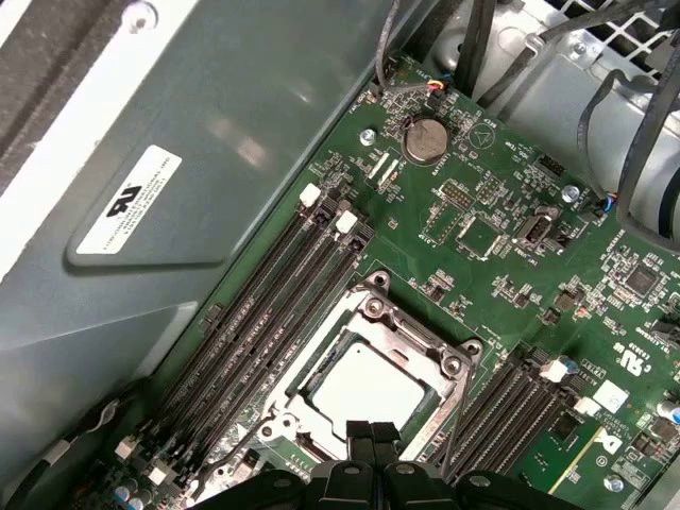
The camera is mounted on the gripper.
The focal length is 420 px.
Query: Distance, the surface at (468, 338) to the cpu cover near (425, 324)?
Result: Roughly 2.2 centimeters in a straight line.
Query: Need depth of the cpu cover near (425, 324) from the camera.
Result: It's 20.4 centimeters away.
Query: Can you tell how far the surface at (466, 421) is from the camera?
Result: The depth is 20.0 centimeters.
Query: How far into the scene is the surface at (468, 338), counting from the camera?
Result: The surface at (468, 338) sits about 20.3 centimeters away.
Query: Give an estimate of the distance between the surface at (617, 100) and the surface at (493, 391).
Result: Just about 16.0 centimeters.
